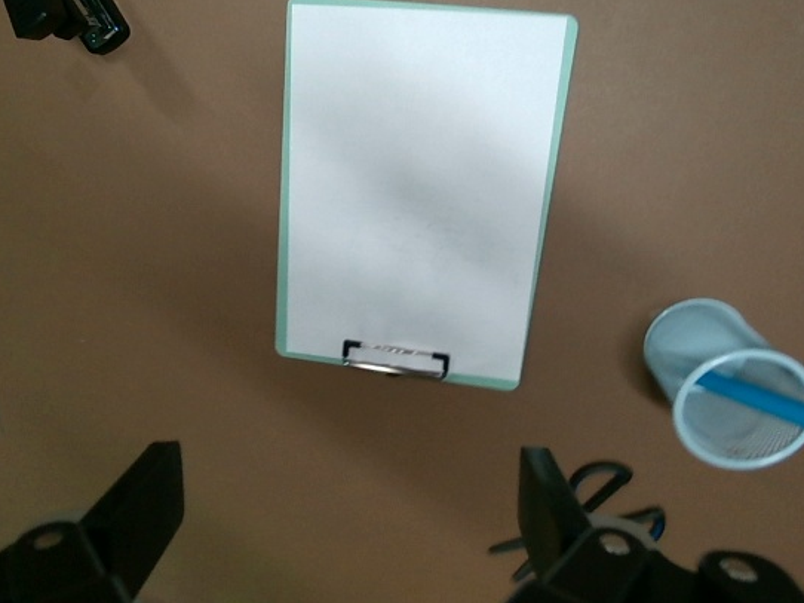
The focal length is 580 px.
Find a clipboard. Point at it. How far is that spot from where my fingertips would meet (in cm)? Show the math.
Where the fingertips would meet: pixel (356, 460), depth ≈ 16.4 cm
Clipboard: pixel (424, 110), depth ≈ 45.4 cm
Forward = object depth - fingertip depth = 45.4 - 16.4 = 29.0 cm
Right of the fingertips ≈ 3.5 cm
Down from the fingertips ≈ -17.0 cm
Total distance = √(forward² + right² + down²) = √(29.0² + 3.5² + (-17.0)²) = 33.8 cm
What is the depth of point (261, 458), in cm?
56.6
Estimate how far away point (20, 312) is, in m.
0.566
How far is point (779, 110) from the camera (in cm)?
41.7
